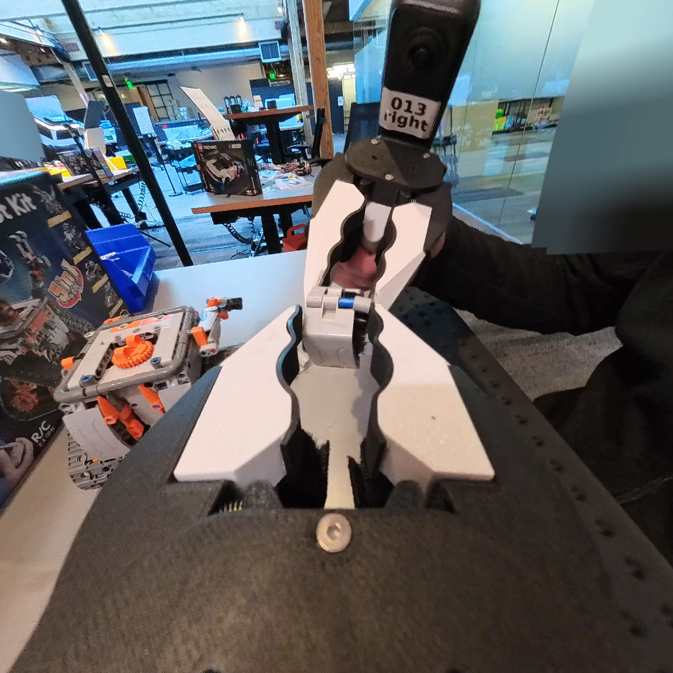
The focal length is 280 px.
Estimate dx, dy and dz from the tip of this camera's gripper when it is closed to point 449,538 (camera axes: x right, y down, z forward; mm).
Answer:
(19, 50, -103)

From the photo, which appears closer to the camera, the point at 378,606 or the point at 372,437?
the point at 378,606

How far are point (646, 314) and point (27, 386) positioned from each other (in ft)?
1.952

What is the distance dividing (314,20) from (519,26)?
1.985 m

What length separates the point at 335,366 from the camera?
15.0cm

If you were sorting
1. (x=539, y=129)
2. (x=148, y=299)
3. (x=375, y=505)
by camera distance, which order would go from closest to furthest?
(x=375, y=505) → (x=148, y=299) → (x=539, y=129)

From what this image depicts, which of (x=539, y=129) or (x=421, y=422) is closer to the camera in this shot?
(x=421, y=422)

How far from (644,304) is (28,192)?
0.640 metres

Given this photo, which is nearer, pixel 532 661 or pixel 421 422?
pixel 532 661

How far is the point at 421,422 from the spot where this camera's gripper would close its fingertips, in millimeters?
89

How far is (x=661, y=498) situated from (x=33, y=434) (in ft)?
1.797

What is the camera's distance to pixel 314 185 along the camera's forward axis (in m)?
0.192

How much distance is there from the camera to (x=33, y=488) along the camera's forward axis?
264 mm

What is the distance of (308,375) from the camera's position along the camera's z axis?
346mm

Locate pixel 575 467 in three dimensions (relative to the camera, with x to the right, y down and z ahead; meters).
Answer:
(0.184, 0.101, 0.218)

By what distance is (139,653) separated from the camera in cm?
3.7

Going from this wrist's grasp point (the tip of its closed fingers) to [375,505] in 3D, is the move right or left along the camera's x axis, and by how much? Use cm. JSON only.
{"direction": "right", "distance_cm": 3.1}

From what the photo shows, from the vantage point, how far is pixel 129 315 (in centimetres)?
46.5

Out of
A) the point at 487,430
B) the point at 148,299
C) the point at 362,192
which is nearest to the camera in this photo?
the point at 487,430

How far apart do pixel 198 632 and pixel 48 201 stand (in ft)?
1.596

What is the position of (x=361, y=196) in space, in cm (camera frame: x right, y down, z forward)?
(1.7, -9.4, 19.0)

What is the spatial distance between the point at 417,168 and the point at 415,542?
0.223 m

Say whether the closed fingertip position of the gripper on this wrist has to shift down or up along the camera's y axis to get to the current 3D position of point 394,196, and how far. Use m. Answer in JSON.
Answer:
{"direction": "up", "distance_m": 0.085}

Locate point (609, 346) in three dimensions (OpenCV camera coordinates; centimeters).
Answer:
(132.1, 4.8, 136.7)

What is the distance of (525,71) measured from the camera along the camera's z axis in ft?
6.578

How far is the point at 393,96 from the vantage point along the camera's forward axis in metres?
0.185

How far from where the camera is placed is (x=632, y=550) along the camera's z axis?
0.580ft
